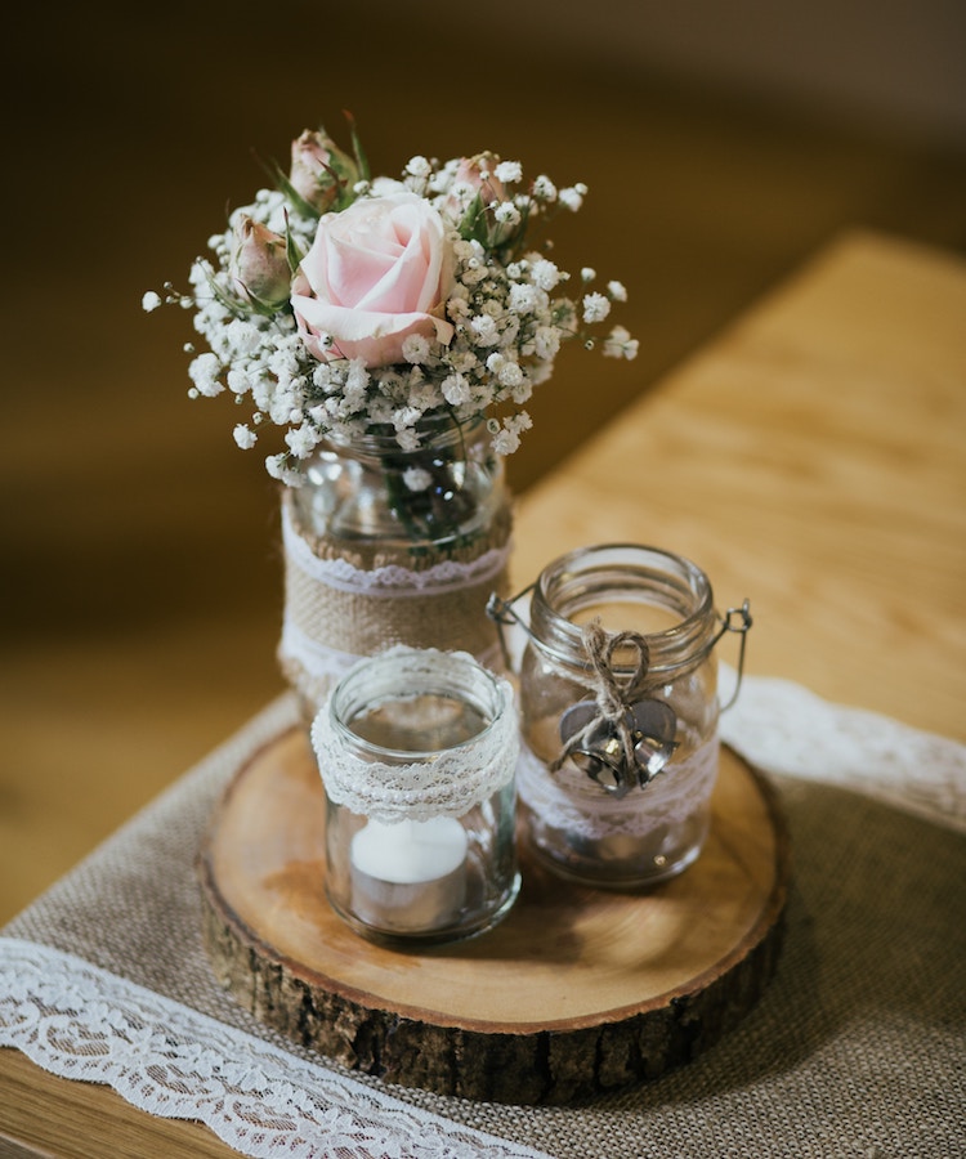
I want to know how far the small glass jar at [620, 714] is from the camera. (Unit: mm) Close to 704mm.
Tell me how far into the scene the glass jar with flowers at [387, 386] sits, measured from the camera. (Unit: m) Around 0.681m.
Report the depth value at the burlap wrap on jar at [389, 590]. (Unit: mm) The camera is 747mm from the burlap wrap on jar at [389, 590].
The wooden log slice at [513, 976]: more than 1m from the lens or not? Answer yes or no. No.
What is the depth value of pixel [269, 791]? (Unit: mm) 811mm, roughly.
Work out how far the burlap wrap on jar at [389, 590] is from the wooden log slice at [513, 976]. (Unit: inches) Close to 5.5in.
